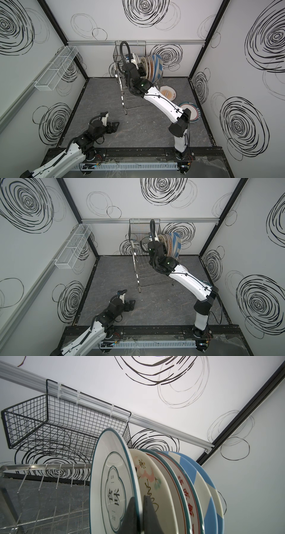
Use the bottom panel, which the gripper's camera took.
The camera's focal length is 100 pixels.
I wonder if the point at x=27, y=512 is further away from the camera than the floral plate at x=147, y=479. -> Yes.
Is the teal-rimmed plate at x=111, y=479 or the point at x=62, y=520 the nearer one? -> The teal-rimmed plate at x=111, y=479.
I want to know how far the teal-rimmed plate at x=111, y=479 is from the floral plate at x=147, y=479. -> 58 millimeters.
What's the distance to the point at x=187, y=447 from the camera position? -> 573 millimeters.
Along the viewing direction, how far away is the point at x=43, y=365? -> 292 millimeters.
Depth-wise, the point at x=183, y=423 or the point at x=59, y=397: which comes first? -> The point at x=59, y=397.
